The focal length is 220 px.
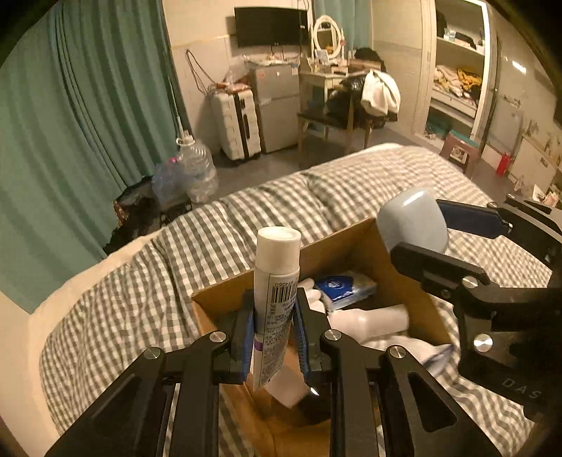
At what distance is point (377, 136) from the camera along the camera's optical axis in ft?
6.579

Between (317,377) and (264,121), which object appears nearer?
(317,377)

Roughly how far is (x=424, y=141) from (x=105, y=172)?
3307 mm

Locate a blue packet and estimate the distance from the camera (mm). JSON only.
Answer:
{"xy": [339, 285], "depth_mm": 254}

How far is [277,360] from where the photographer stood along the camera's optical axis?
11.7cm

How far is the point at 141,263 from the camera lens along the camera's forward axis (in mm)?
355

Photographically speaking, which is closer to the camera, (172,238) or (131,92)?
(172,238)

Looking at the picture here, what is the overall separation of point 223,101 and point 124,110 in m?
0.829

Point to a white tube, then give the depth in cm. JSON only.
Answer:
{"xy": [276, 285], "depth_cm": 9.1}

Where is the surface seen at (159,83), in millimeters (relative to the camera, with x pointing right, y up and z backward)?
(-894, 1233, -1212)

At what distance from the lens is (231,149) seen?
1.653m

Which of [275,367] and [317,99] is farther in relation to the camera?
[317,99]

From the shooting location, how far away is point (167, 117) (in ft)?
4.762

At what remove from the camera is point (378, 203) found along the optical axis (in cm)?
36.3

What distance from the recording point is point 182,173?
58.81 inches

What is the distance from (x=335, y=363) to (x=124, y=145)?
2.061 m

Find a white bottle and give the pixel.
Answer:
(369, 318)

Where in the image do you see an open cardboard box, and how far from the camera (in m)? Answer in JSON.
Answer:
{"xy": [351, 239], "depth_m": 0.242}

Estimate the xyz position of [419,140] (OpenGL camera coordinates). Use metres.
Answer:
(1.740, 1.163, -1.928)

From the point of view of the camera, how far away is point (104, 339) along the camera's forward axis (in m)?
0.252

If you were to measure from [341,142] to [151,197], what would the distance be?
5.974ft
